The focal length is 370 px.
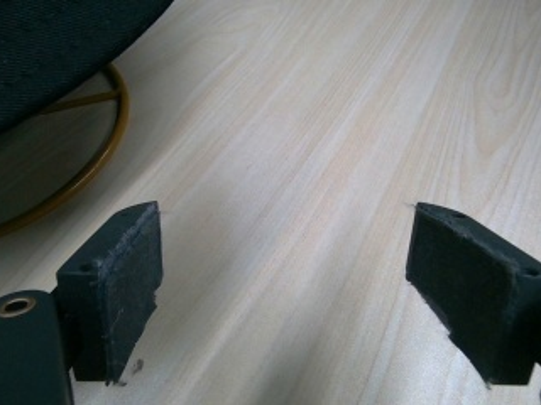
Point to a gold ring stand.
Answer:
(95,171)

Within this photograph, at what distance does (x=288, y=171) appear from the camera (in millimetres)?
184

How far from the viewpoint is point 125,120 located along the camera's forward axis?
19.8cm

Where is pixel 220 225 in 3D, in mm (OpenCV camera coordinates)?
(-23, 10, 165)

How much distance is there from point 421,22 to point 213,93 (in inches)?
6.42

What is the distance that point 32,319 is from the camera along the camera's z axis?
0.058 meters

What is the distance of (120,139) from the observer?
0.631 feet

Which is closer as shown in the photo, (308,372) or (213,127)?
(308,372)

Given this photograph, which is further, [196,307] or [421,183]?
[421,183]

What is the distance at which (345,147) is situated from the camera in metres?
0.195

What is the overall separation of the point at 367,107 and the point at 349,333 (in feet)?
0.425

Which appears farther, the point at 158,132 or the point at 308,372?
the point at 158,132

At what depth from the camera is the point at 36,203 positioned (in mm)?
168

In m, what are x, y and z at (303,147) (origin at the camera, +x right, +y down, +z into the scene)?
(0.017, -0.029, 0.193)

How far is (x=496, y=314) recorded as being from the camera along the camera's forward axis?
0.073m

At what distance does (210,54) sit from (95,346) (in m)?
0.211

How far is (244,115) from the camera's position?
206mm

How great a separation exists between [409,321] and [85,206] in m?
0.149
